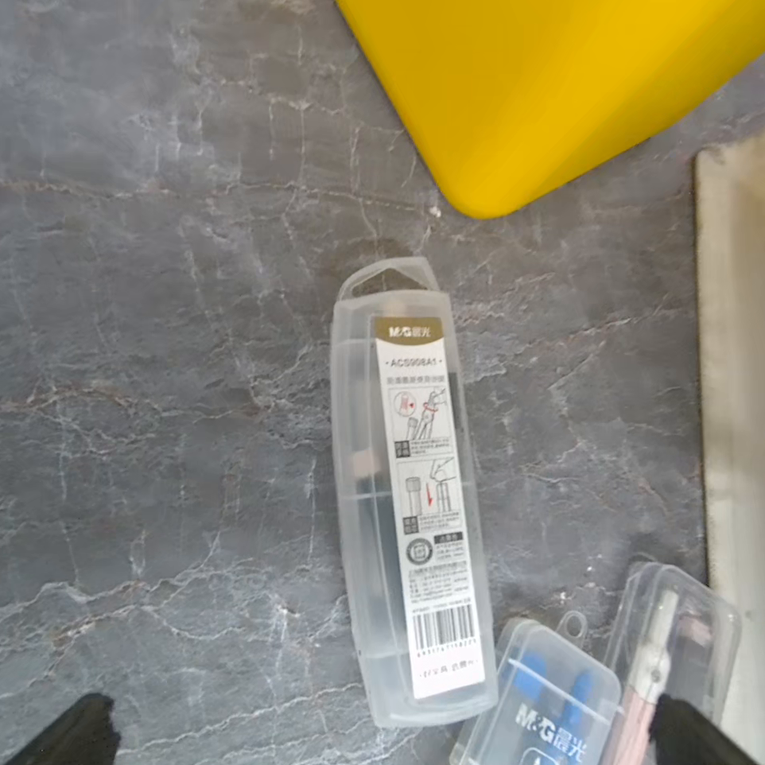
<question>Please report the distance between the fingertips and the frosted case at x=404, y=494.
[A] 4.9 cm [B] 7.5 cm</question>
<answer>B</answer>
